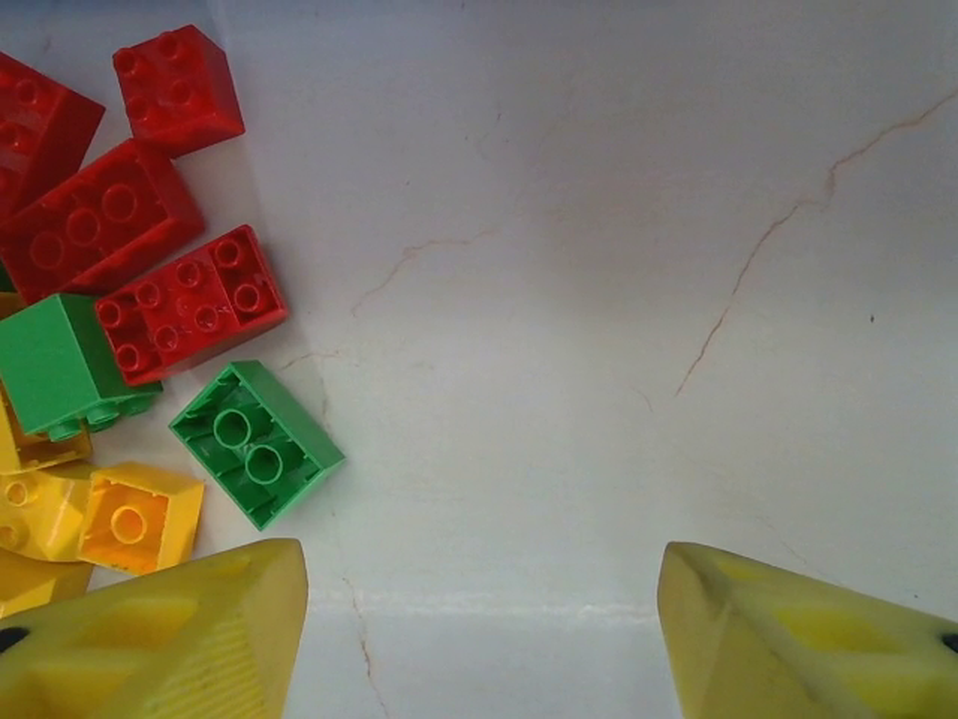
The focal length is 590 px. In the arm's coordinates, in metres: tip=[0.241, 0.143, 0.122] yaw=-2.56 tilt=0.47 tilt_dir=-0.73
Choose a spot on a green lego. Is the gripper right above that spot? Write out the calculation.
Green lego: pixel (255, 438)
Spot straight below the gripper: (523, 454)
Error right in the picture ≈ -0.089 m
Error up in the picture ≈ 0.006 m
Picture right, in the arm's axes = (cos(yaw), sin(yaw)) = (cos(-2.56), sin(-2.56)) = (-0.836, -0.549)
Picture up, in the arm's axes = (-sin(yaw), cos(yaw)) = (0.549, -0.836)
Move = error right × picture right + error up × picture up = -0.089 × (-0.836, -0.549) + 0.006 × (0.549, -0.836) = (0.078, 0.044) m
Goal = tip + move = (0.241, 0.143) + (0.078, 0.044) = (0.319, 0.187) m
Length of the move = √(0.078² + 0.044²) = 0.090 m
Lined up (within 0.02 m)? 0.090 ≥ 0.02, so no
